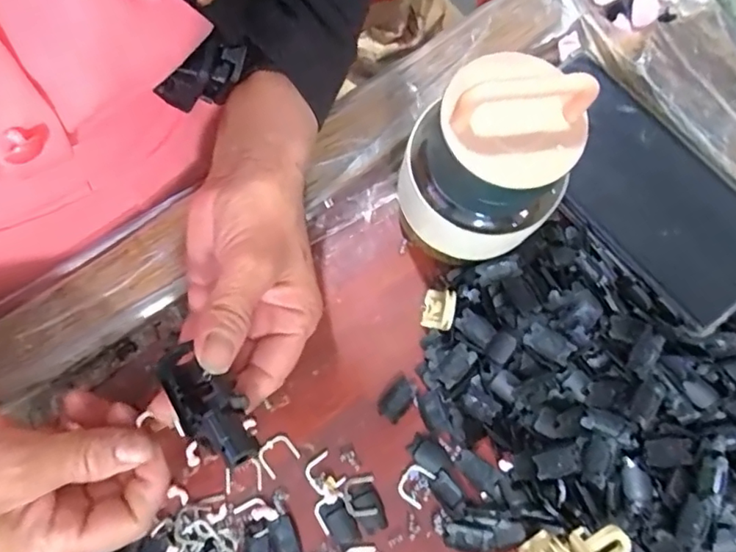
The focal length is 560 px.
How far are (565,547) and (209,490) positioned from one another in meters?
0.180

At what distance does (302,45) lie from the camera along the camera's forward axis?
0.276 m

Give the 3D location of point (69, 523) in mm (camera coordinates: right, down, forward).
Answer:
(-117, 97, 220)

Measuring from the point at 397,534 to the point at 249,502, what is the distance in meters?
0.079

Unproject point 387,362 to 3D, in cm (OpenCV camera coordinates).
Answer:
(1.1, 4.8, 31.2)

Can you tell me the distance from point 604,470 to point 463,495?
71mm

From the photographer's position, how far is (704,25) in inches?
13.47

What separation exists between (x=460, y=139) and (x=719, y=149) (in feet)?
0.612

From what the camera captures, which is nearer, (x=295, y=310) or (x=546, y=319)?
(x=295, y=310)

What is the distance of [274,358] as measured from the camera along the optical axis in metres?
0.252

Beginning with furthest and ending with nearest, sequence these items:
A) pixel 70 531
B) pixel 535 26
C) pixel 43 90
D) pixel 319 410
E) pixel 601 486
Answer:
pixel 535 26 → pixel 319 410 → pixel 601 486 → pixel 70 531 → pixel 43 90

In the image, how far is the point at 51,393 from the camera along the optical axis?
29.3 centimetres

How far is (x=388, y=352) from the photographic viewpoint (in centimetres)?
31.3

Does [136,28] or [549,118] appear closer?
[136,28]

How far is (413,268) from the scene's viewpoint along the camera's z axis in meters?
0.324

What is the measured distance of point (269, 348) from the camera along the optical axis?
254mm

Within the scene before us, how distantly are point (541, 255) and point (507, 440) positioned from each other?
0.330 ft

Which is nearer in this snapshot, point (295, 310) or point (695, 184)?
point (295, 310)

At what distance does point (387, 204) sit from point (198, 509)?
0.195 meters

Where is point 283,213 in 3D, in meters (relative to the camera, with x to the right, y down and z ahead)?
(-0.038, -0.028, 0.251)

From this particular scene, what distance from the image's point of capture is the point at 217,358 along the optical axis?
8.77 inches

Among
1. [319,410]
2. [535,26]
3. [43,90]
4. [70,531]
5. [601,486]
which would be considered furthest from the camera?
[535,26]

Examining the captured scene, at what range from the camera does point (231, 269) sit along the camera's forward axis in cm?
23.6
